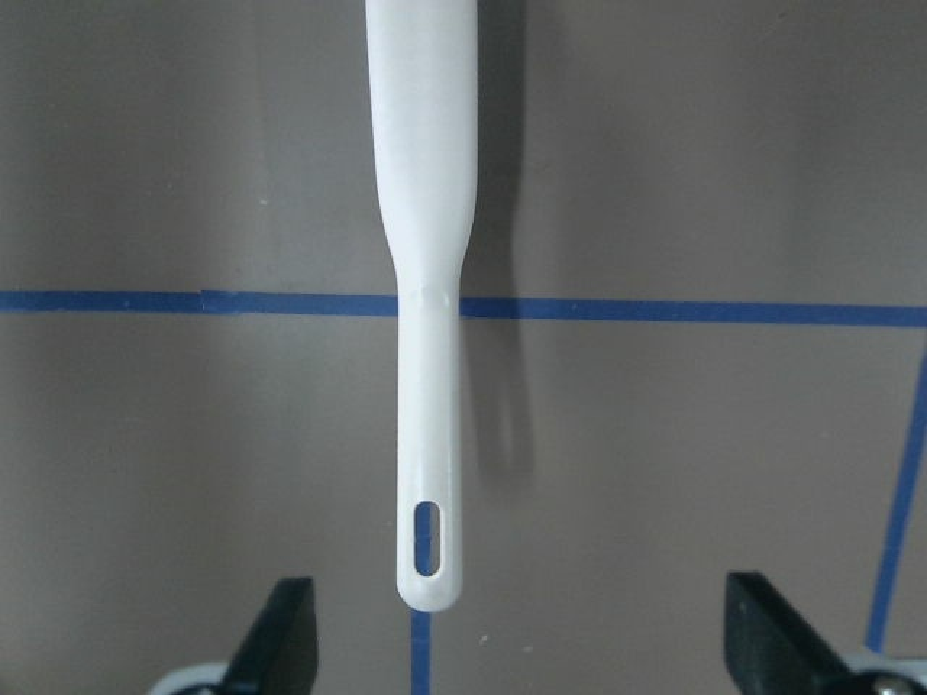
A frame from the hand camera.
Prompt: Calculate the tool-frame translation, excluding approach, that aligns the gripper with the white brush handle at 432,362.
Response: 26 millimetres left and 44 millimetres up

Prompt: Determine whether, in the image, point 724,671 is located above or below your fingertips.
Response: Below

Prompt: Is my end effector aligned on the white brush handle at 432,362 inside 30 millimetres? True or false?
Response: False

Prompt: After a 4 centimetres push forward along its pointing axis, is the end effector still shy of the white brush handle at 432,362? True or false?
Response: True

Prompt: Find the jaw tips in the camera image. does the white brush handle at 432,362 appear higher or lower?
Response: Higher

